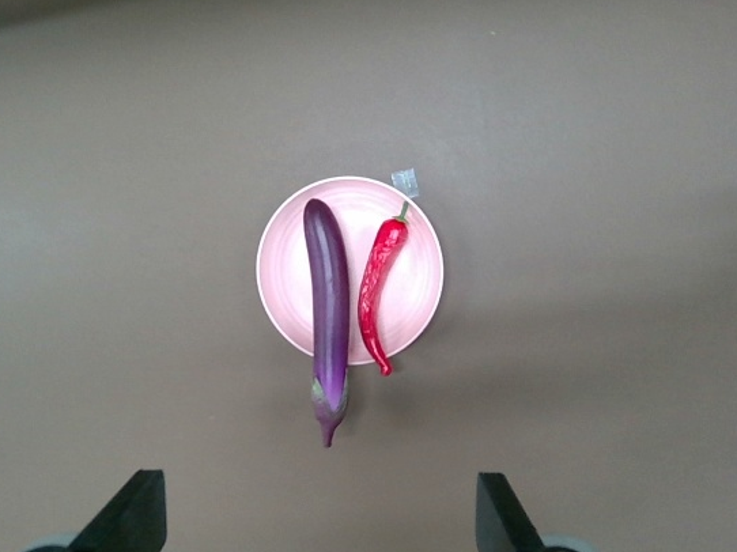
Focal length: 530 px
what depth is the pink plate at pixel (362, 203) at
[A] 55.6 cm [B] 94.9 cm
[A] 55.6 cm
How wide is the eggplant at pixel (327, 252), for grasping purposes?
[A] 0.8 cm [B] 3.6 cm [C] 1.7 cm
[B] 3.6 cm
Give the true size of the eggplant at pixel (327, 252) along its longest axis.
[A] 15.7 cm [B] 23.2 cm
[B] 23.2 cm
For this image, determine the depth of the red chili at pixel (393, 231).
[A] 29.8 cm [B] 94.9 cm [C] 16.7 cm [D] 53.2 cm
[D] 53.2 cm
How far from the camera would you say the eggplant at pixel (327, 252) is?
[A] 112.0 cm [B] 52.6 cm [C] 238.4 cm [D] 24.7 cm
[B] 52.6 cm
